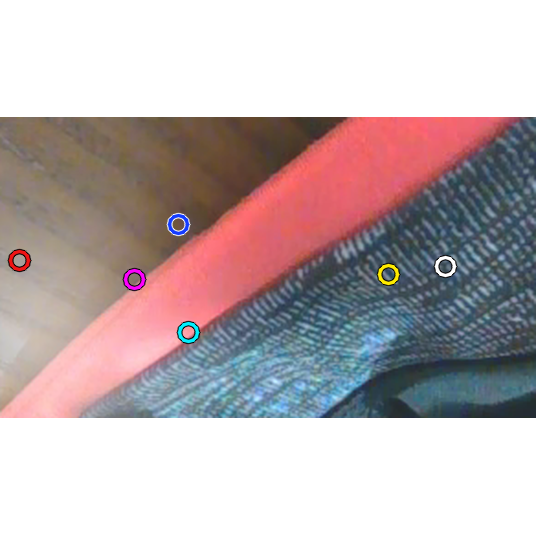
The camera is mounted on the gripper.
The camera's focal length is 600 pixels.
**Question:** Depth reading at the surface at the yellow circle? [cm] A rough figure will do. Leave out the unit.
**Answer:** 8

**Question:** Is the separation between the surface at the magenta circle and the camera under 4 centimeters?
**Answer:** nope

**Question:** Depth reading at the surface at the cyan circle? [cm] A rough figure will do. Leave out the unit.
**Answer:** 8

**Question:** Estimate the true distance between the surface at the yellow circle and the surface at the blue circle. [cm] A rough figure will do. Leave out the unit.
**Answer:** 3

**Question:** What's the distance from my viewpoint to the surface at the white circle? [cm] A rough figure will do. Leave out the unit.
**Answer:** 8

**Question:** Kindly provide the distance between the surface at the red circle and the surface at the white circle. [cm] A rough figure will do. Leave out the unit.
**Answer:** 6

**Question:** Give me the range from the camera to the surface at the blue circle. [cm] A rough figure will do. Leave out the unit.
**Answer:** 8

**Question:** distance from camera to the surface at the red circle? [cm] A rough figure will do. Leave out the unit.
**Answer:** 7

